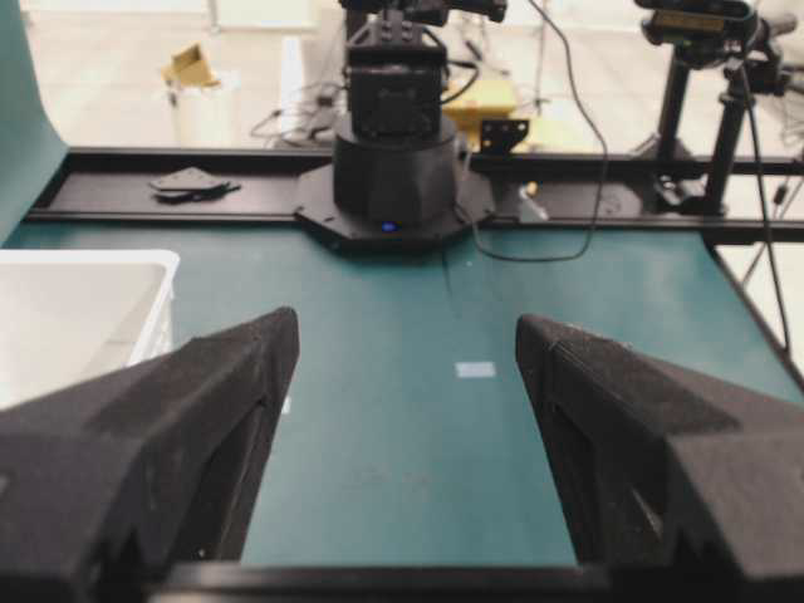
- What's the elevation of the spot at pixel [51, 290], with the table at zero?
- roughly 97 millimeters
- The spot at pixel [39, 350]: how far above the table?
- roughly 50 millimeters
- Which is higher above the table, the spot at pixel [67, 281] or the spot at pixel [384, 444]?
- the spot at pixel [67, 281]
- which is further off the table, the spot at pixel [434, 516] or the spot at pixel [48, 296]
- the spot at pixel [48, 296]
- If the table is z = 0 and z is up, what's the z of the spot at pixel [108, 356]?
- roughly 45 millimeters
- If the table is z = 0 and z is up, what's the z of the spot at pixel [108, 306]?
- roughly 84 millimeters
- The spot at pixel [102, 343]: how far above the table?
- roughly 55 millimeters
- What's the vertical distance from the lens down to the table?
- roughly 388 millimeters
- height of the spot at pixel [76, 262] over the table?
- roughly 117 millimeters
